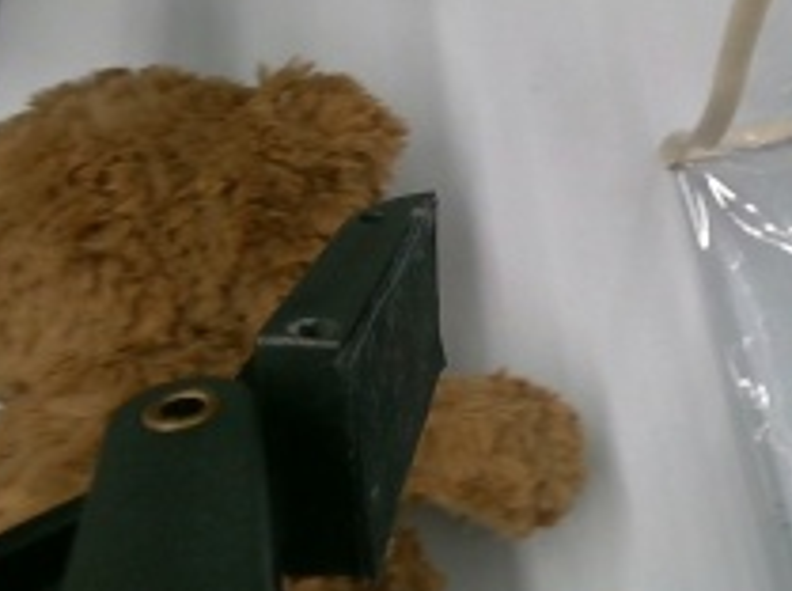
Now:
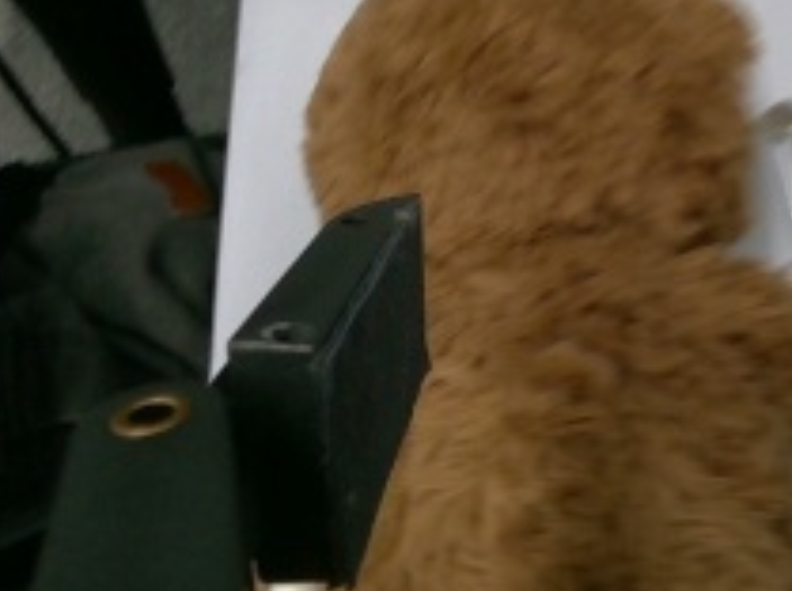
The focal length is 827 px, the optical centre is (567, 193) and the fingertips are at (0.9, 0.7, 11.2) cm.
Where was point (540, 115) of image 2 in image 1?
[109, 245]
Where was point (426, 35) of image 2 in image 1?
[13, 177]
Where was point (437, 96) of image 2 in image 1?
[19, 234]
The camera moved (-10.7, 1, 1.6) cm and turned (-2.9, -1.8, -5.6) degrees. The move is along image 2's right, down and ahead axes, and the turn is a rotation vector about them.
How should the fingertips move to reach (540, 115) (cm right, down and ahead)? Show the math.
Same point in image 1: (109, 245)
Lens distortion: small
With the camera's turn undone = (109, 245) rotated by (2.9, 1.8, 5.6) degrees = (142, 160)
Shift in x = 142 - 540 = -398 px
Pixels from centre = 142 - 567 = -425 px
Depth = (focal length * move right - pixels from centre * move ahead) / shift = (827 * (-10.7) - (-425) * 1.6) / (-398) = (-8848.9 - (-680)) / (-398) = -8168.9 / (-398) = 20.5 cm
Right of the camera = (x - centre x) * depth / focal length = (540 - 567) * 20.5 / 827 = -0.7 cm
Down from the camera = (y - centre y) * depth / focal length = (115 - 193) * 20.5 / 827 = -1.9 cm
From the fingertips = (right, down, depth) - fingertips = (-0.7, -1.9, 20.5) - (0.9, 0.7, 11.2) = (-1.6, -2.6, 9.3) cm
If I closed now, would that point be between the fingertips? no
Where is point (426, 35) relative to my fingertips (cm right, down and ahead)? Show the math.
Same point in image 1: (13, 177)
Lens distortion: small
With the camera's turn undone = (13, 177) rotated by (2.9, 1.8, 5.6) degrees = (54, 84)
Shift in x = 54 - 426 = -372 px
Pixels from centre = 54 - 567 = -513 px
Depth = (focal length * move right - pixels from centre * move ahead) / shift = (827 * (-10.7) - (-513) * 1.6) / (-372) = (-8848.9 - (-820.8)) / (-372) = -8028.1 / (-372) = 21.6 cm
Right of the camera = (x - centre x) * depth / focal length = (426 - 567) * 21.6 / 827 = -3.7 cm
Down from the camera = (y - centre y) * depth / focal length = (35 - 193) * 21.6 / 827 = -4.1 cm
From the fingertips = (right, down, depth) - fingertips = (-3.7, -4.1, 21.6) - (0.9, 0.7, 11.2) = (-4.6, -4.8, 10.4) cm
If I closed now, would that point be between the fingertips? no
